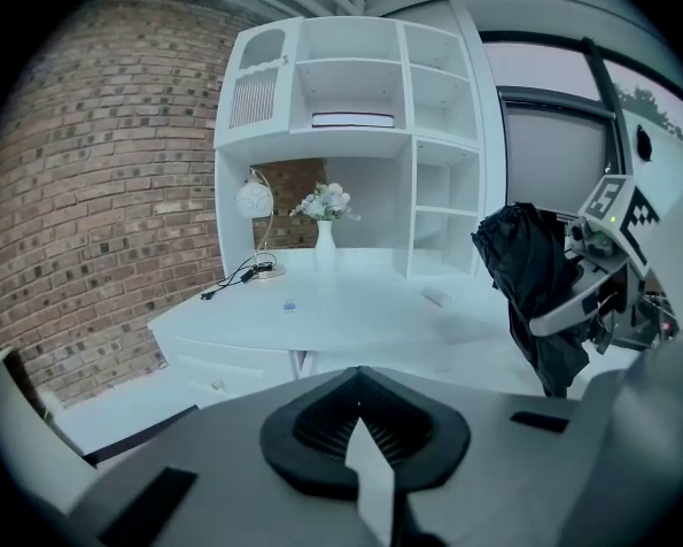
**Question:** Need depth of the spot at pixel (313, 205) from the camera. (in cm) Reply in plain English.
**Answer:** Looking through the camera, the spot at pixel (313, 205) is about 60.8 centimeters away.

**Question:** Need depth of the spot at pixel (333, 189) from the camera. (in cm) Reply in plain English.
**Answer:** Looking through the camera, the spot at pixel (333, 189) is about 64.3 centimeters away.

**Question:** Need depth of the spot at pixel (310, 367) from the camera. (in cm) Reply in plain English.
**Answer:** Looking through the camera, the spot at pixel (310, 367) is about 28.5 centimeters away.

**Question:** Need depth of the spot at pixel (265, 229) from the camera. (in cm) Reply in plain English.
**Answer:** Looking through the camera, the spot at pixel (265, 229) is about 96.5 centimeters away.

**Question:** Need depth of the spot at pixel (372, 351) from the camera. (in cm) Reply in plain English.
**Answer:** Looking through the camera, the spot at pixel (372, 351) is about 26.5 centimeters away.

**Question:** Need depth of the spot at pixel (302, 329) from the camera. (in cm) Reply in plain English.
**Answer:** Looking through the camera, the spot at pixel (302, 329) is about 31.3 centimeters away.

